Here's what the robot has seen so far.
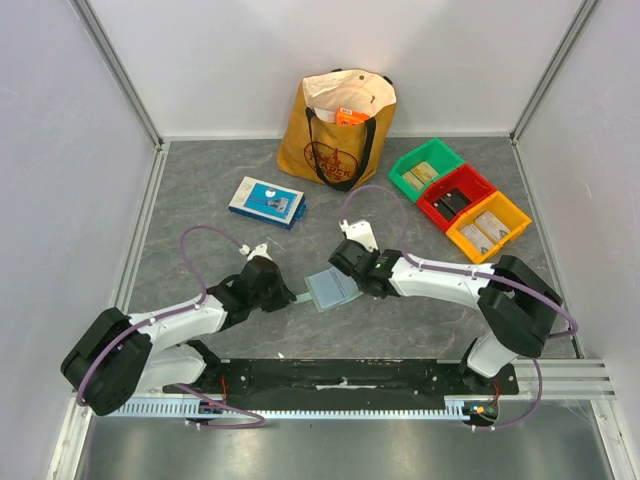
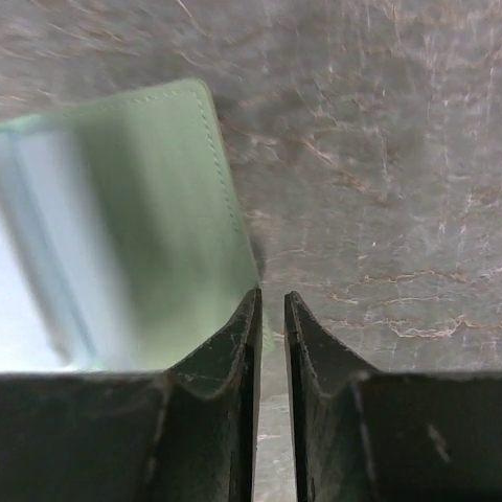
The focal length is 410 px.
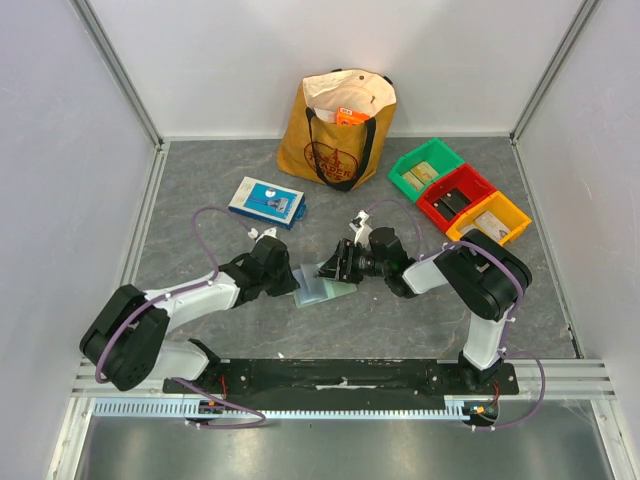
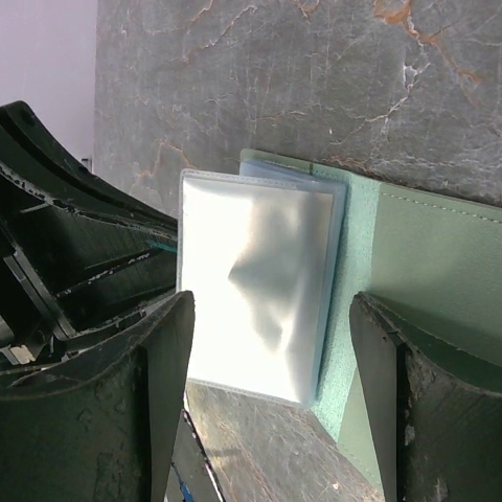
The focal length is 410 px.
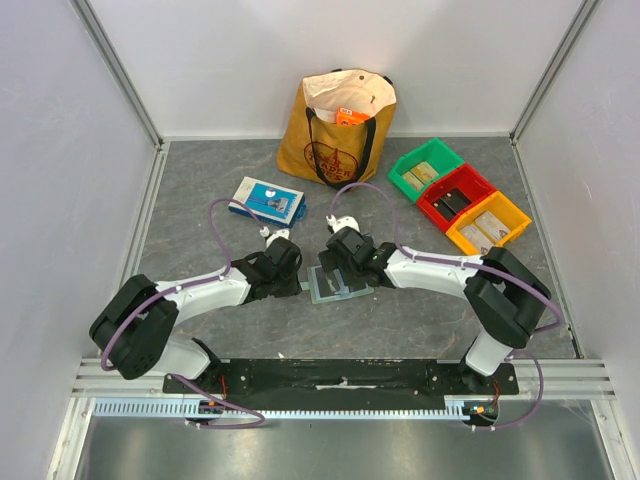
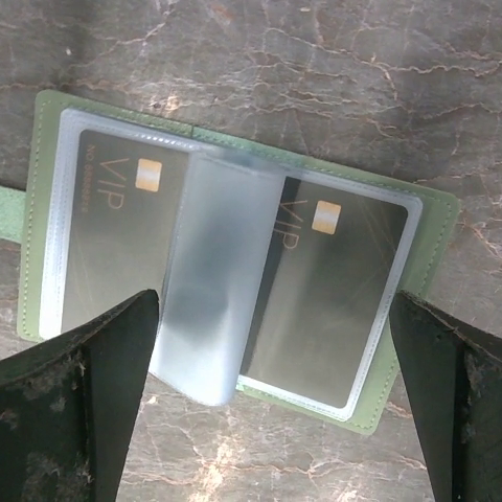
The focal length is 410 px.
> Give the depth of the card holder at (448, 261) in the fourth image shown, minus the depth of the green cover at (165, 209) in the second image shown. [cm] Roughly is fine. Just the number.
-5
